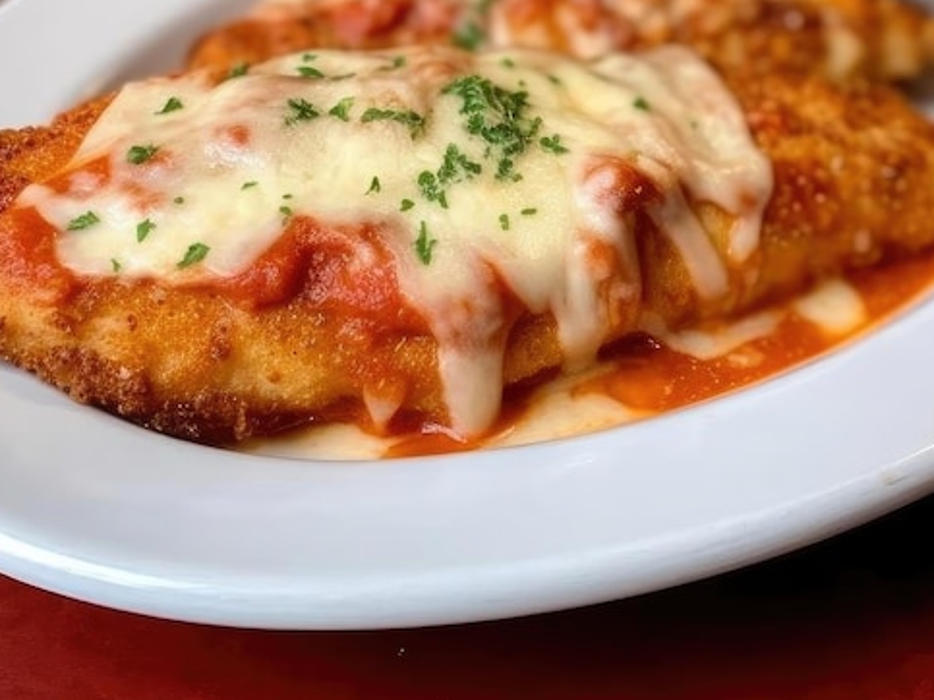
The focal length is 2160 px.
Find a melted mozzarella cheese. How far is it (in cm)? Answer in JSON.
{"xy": [422, 182], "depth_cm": 33.9}
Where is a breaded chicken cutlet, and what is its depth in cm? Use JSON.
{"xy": [418, 225], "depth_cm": 33.3}
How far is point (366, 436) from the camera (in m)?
0.339
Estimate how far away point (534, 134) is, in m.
0.352
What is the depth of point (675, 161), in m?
0.356
